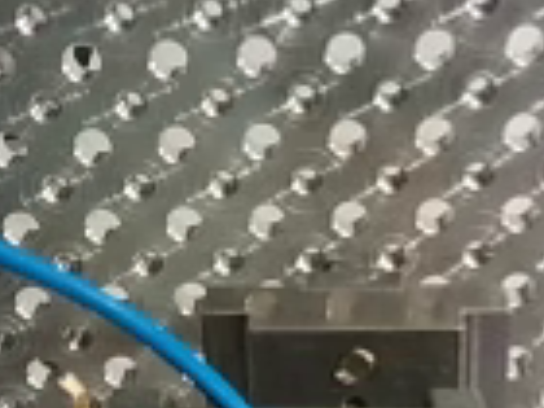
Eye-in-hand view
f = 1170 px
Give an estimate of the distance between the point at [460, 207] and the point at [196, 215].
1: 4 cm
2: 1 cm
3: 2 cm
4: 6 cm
4: 6 cm

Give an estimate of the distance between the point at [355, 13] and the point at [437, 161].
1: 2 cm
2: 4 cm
2: 4 cm

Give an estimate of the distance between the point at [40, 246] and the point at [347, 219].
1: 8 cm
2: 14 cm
1: 8 cm

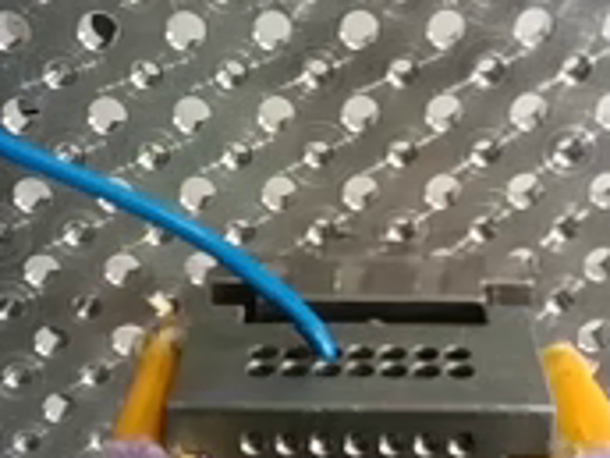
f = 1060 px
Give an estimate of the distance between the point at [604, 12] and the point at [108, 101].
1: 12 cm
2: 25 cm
1: 12 cm

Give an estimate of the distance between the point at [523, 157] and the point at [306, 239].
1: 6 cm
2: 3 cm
1: 6 cm

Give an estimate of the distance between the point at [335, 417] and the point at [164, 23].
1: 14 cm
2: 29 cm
1: 14 cm

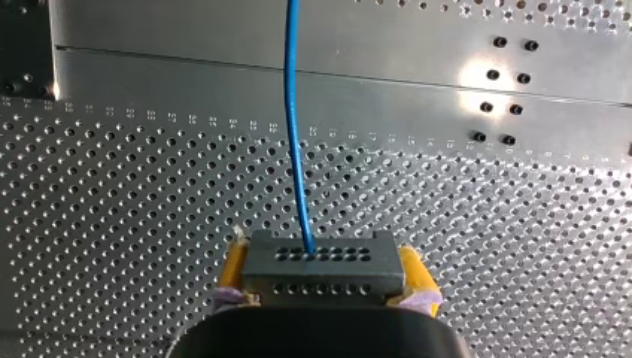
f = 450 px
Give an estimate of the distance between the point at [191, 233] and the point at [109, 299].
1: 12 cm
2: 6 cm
1: 12 cm

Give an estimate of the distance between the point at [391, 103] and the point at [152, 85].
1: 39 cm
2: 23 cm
2: 23 cm

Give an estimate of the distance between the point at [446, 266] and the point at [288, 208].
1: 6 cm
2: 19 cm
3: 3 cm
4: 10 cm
2: 19 cm

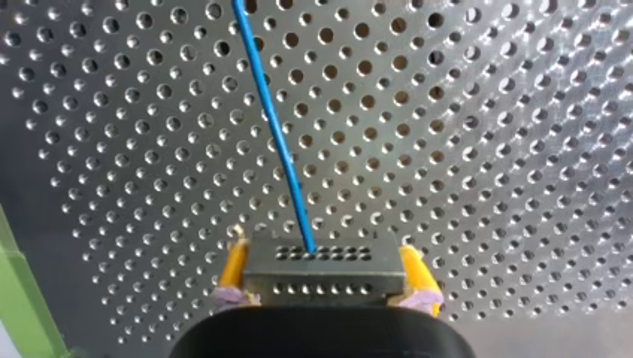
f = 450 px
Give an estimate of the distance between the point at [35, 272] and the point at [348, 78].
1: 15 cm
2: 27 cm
2: 27 cm

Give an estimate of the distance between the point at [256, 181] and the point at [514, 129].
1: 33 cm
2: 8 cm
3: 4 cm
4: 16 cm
4: 16 cm

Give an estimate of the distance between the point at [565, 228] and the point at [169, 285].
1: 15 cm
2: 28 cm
2: 28 cm

